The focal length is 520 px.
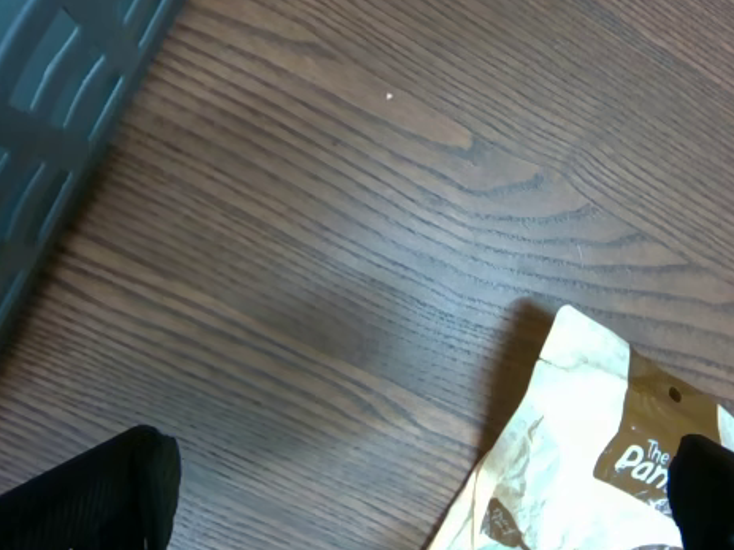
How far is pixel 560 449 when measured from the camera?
0.693 ft

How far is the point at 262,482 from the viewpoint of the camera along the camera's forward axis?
238 mm

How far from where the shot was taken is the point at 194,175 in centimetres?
23.1

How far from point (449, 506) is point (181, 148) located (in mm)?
206

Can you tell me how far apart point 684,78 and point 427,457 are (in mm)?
232

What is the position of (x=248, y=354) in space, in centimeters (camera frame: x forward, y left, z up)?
(23.6, 5.2, -3.5)

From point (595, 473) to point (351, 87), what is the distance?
0.20m

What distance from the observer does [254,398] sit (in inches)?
9.31

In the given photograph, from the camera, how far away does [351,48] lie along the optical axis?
0.23 metres

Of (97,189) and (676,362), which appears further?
(676,362)

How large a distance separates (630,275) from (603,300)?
2.0 centimetres

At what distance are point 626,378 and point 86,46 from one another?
23.3cm

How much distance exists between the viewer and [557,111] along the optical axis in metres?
0.24

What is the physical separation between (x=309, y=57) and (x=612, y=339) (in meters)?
0.19

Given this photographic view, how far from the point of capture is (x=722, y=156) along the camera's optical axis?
25.2cm

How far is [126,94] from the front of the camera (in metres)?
0.20

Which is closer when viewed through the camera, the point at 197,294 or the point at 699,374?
the point at 197,294

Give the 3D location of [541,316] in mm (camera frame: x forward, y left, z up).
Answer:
(247, -86, -20)

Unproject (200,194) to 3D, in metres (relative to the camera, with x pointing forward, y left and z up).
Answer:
(0.232, 0.072, 0.035)

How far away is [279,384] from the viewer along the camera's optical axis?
0.24 meters
